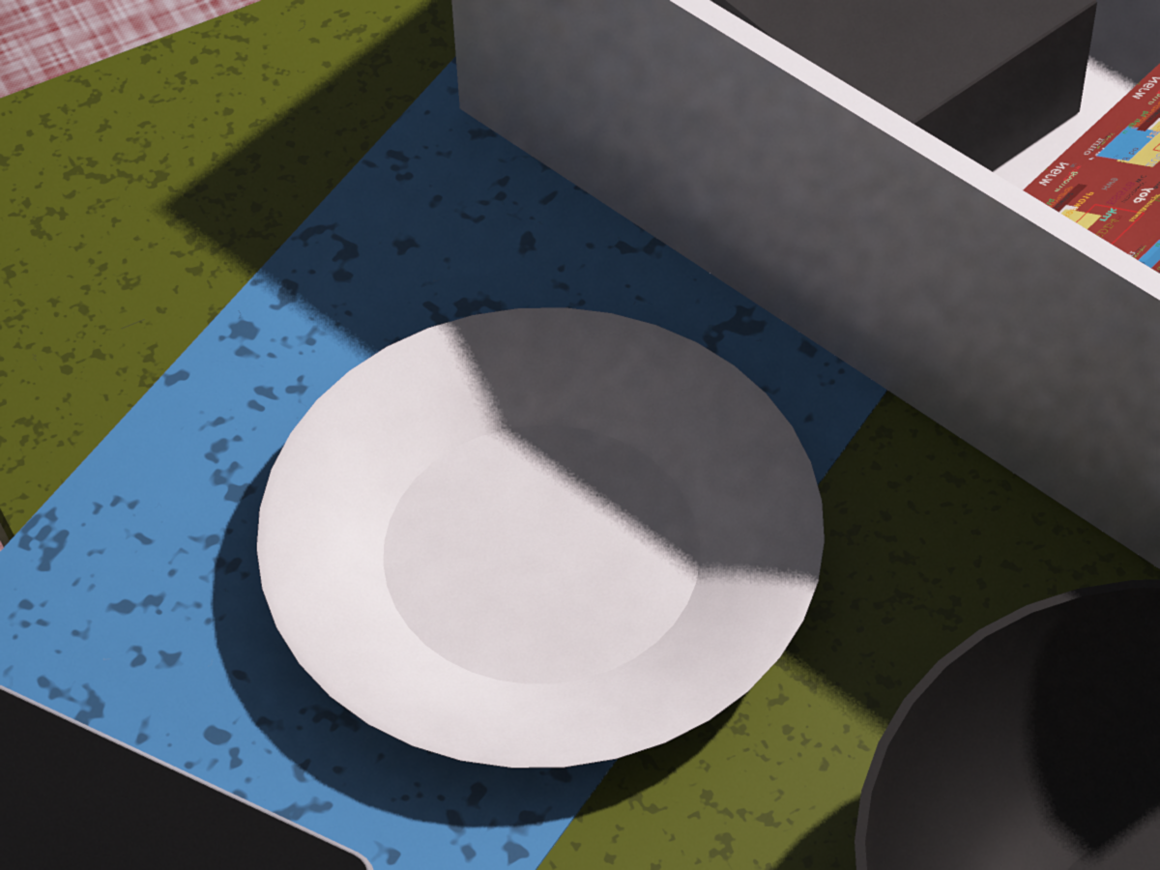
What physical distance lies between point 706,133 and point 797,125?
4.9cm

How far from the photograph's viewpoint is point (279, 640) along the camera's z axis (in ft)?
3.165

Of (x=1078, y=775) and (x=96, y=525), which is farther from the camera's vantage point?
(x=96, y=525)

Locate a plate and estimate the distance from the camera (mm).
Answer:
[540,537], 982 mm

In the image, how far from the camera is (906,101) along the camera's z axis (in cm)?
102.2

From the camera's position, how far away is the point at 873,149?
37.07 inches

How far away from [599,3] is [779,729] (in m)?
0.249

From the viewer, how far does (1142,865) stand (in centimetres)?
90.5

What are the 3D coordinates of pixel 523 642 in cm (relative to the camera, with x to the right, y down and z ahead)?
(-1.8, 6.6, 95.8)

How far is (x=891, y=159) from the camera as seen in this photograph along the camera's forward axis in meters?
0.938

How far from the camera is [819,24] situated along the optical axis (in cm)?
104.5

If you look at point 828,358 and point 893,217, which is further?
point 828,358

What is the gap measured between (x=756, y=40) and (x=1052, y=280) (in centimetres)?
12.4

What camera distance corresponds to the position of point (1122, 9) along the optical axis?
1127mm

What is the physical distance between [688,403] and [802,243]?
6.6 centimetres

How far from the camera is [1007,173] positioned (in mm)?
1078

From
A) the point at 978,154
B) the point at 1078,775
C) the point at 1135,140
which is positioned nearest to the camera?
the point at 1078,775

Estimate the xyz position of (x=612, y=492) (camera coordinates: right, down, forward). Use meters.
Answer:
(0.011, 0.019, 0.993)
